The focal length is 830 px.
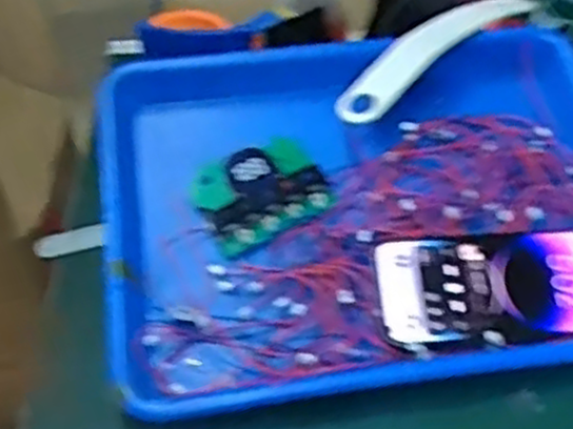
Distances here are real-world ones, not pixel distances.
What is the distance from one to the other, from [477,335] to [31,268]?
0.777 meters

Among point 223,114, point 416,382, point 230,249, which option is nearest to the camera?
point 416,382

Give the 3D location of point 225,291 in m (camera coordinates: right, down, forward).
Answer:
(-0.037, 0.048, 0.515)

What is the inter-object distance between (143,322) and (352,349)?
123 millimetres

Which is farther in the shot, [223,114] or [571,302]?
[223,114]

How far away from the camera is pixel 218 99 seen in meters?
0.585

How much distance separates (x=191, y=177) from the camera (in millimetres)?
553

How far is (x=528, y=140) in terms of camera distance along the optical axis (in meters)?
0.561

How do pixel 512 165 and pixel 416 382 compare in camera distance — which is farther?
pixel 512 165

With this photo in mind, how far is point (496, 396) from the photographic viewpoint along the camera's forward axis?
1.525ft

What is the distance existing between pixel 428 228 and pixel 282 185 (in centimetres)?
9.8

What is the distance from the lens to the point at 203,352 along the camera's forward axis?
19.54 inches

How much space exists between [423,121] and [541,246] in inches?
4.84

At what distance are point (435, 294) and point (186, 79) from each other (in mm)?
223

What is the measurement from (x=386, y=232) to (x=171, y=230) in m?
0.137

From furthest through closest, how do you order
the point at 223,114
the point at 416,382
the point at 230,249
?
the point at 223,114, the point at 230,249, the point at 416,382

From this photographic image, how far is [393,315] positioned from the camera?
1.625 ft

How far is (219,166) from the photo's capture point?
1.811ft

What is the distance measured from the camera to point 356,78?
57.3cm

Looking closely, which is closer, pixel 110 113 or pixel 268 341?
pixel 268 341

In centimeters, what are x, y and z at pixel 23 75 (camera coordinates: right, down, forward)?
(-44.4, -23.6, 142.3)

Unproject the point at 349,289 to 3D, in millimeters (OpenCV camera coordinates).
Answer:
(38, 46, 509)

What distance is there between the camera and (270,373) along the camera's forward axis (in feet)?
1.559
